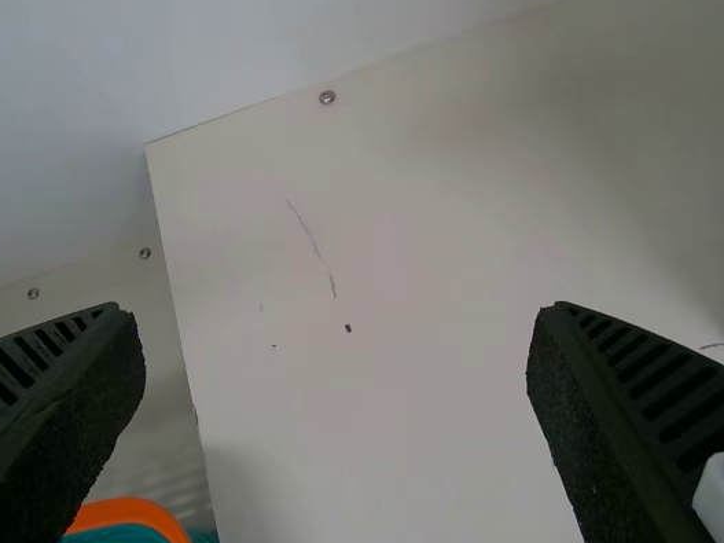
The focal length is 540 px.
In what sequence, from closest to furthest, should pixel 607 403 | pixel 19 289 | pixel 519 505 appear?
pixel 607 403
pixel 519 505
pixel 19 289

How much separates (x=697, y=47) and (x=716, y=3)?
0.051 meters

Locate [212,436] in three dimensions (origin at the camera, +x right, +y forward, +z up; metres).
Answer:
(-0.110, 0.395, -0.121)

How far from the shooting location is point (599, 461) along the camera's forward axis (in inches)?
3.11

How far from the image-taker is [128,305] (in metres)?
0.605

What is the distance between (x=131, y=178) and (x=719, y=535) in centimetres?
54.6

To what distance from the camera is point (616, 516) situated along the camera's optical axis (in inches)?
2.89

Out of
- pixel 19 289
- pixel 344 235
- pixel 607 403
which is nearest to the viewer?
pixel 607 403

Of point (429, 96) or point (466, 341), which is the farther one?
point (429, 96)

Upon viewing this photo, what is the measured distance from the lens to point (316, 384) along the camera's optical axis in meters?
0.396

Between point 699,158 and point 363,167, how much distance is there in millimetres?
266

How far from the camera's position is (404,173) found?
1.451 ft

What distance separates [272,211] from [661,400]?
0.394 metres

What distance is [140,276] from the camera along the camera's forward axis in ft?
2.016

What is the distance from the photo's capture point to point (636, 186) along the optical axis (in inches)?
16.12

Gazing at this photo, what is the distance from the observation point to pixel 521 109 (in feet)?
1.466

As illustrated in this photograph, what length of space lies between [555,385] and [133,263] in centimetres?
60.4

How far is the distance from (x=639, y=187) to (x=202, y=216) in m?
0.354

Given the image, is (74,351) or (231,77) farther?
(231,77)

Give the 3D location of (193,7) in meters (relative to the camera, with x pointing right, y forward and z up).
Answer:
(-0.118, 0.374, 0.184)

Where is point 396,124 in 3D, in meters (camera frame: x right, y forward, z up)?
(0.030, 0.459, 0.126)

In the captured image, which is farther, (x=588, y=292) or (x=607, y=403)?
(x=588, y=292)

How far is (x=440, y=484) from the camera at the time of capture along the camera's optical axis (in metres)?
0.360
